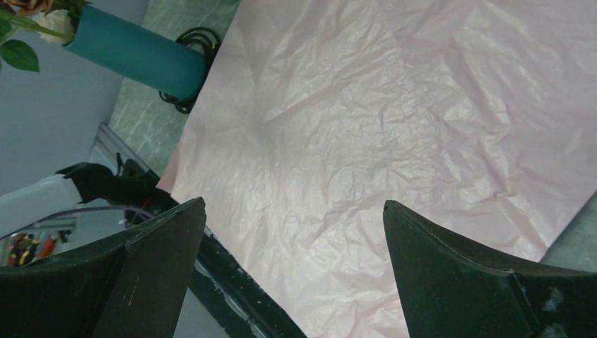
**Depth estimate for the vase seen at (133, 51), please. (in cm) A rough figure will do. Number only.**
48

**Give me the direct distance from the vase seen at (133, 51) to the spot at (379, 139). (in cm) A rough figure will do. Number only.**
40

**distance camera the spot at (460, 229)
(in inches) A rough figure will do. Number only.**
13

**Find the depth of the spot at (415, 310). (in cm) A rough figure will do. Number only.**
11

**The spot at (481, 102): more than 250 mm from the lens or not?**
Yes.

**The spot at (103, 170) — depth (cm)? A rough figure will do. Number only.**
58

